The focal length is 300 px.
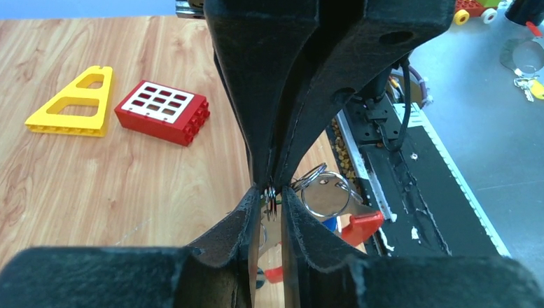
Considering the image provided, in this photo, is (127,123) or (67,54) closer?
(127,123)

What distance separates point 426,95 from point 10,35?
695 millimetres

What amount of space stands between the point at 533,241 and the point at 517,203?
47 mm

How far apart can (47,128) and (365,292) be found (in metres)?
0.461

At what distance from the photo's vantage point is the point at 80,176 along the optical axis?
35.0cm

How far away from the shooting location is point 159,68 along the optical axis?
47.8cm

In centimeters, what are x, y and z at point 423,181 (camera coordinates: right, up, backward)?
(18.3, -3.3, -36.2)

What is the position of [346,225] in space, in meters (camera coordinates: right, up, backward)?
(0.044, -0.042, -0.177)

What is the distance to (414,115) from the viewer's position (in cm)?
43.7

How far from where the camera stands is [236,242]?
8.2cm

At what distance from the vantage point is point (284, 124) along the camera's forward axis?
0.111 m

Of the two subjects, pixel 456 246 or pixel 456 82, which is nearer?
pixel 456 246

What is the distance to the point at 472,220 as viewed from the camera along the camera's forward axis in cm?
33.3

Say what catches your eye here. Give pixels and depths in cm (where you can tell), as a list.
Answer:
- red strap [361, 226]: 17.3 cm
- blue-tagged key [330, 225]
- red studded brick [161, 112]: 37.3 cm

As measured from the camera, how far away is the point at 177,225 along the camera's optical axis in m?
0.317

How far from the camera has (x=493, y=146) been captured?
40.5cm

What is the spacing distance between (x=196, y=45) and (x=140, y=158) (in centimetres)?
24.5

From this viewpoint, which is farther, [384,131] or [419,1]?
[384,131]
